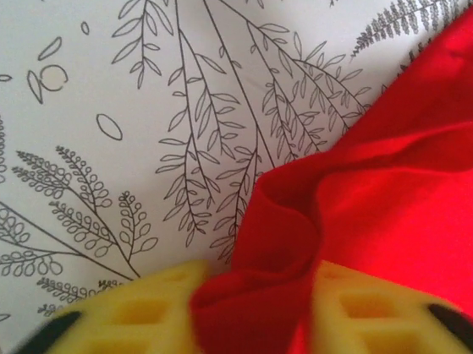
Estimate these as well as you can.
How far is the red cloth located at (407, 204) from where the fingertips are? About 2.2 inches
